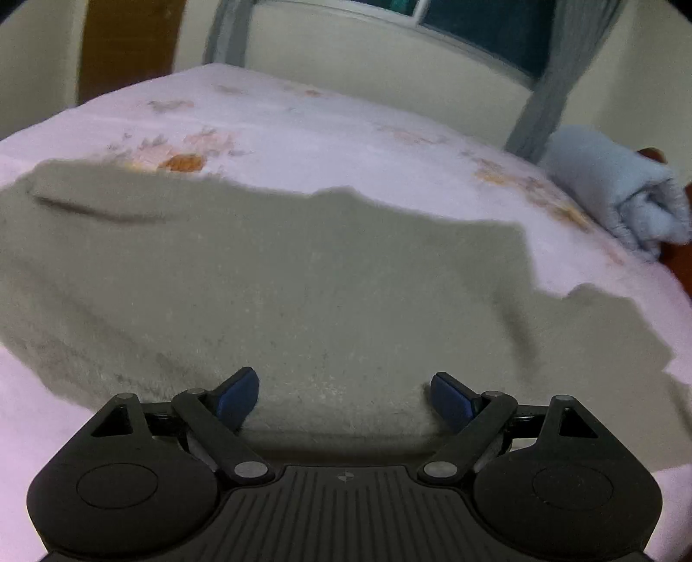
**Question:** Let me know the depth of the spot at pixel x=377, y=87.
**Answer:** About 139.7 cm.

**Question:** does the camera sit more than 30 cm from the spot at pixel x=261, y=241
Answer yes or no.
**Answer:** No.

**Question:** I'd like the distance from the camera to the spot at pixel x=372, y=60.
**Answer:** About 130.6 cm.

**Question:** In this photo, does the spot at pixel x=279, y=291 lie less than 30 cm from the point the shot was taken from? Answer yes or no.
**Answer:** Yes.

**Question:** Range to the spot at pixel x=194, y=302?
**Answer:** About 16.3 cm.

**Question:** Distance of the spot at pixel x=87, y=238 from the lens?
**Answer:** About 16.9 cm.

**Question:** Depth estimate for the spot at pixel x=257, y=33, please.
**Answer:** About 119.6 cm.

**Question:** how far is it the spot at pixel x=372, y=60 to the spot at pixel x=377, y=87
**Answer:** About 15.5 cm.

